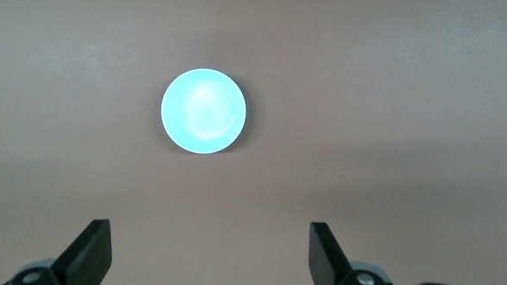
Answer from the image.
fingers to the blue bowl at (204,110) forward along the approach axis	36.1 centimeters
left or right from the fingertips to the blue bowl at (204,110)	left
